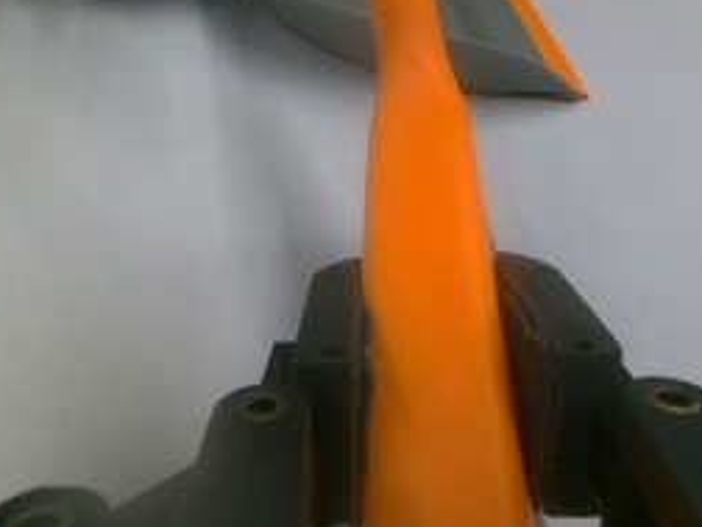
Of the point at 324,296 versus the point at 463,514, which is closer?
the point at 463,514

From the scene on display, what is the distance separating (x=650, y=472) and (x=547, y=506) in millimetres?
22

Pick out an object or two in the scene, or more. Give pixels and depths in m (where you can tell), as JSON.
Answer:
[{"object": "dustpan", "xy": [324, 1]}, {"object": "brush handle", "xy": [427, 191], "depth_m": 0.098}]

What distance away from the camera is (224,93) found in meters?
0.231

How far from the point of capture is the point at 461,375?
0.268ft

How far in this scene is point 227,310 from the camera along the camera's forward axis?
0.166m

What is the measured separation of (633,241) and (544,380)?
14.0 cm

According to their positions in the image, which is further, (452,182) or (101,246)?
(101,246)

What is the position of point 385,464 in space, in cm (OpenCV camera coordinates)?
(0.4, 2.6, 7.7)

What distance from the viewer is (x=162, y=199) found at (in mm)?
193

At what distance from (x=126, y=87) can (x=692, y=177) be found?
0.213m

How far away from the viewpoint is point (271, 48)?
25.4cm

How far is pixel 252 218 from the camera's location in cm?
18.9

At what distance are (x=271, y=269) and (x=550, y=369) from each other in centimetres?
11.4

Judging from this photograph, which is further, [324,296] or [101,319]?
[101,319]

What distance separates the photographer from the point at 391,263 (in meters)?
0.094

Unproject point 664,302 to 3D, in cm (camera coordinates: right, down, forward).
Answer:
(9.5, 1.2, 17.9)

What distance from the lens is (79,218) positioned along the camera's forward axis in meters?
0.185
